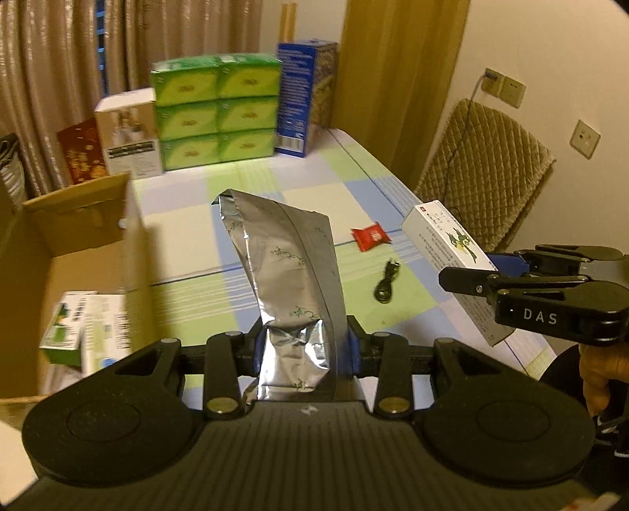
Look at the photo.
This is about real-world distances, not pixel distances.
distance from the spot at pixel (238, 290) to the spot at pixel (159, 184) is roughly 0.343 m
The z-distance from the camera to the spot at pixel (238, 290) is 0.412 m.
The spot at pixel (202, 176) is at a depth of 0.608 m.
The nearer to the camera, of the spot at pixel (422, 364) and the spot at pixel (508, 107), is the spot at pixel (422, 364).
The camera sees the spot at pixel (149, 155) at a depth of 0.553 m.
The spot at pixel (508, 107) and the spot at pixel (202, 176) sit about 0.959 m from each other.
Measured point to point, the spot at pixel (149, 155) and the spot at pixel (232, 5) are 1.108 m apart.
